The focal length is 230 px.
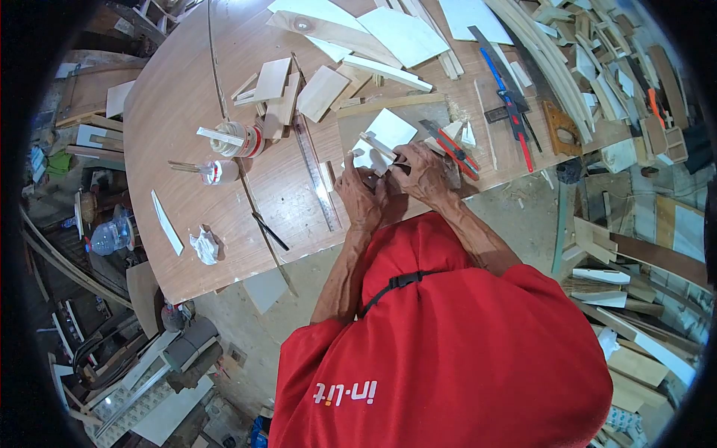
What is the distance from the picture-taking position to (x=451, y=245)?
16.47 inches

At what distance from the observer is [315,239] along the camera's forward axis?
0.547 metres

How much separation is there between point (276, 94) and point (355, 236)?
0.390m

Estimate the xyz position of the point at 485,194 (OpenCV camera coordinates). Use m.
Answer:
(0.650, -0.210, 1.178)

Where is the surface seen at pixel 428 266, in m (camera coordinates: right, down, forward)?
(0.095, 0.056, 0.369)

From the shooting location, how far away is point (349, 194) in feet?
1.382

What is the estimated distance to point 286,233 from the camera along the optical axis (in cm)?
55.4

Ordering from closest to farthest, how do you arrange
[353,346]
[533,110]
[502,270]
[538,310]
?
1. [538,310]
2. [353,346]
3. [502,270]
4. [533,110]

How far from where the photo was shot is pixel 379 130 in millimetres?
445

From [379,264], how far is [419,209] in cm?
16.4

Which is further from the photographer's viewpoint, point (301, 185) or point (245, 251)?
point (245, 251)

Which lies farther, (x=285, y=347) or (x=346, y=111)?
(x=346, y=111)

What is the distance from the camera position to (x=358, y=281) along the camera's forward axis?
42.1 cm

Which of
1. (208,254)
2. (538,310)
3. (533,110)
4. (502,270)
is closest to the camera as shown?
(538,310)

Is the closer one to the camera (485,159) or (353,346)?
(353,346)

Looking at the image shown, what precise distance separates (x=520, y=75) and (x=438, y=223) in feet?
1.410

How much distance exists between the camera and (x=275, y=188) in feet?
1.738

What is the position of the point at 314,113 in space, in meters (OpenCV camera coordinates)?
(-0.130, -0.270, 0.464)

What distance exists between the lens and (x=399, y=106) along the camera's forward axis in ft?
1.413

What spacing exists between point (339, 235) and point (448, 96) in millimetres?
410

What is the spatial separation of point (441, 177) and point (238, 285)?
1.790 m

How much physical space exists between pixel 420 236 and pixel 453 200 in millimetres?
100

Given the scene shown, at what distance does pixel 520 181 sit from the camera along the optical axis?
114.7 cm
